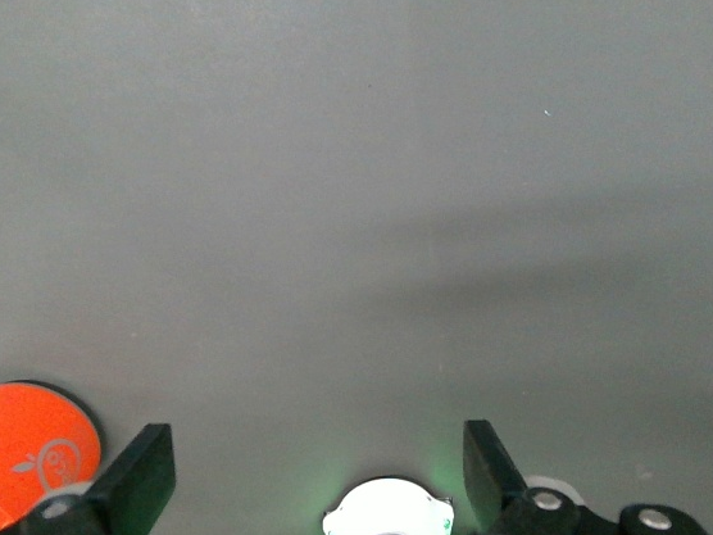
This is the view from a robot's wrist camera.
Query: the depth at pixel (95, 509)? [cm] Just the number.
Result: 11
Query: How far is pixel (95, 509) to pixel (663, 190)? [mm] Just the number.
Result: 622
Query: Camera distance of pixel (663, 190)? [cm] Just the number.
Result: 56
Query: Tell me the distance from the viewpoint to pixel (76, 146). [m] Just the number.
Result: 0.54
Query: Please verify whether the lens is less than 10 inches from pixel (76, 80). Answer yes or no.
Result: No
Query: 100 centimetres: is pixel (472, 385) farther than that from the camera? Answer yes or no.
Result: No
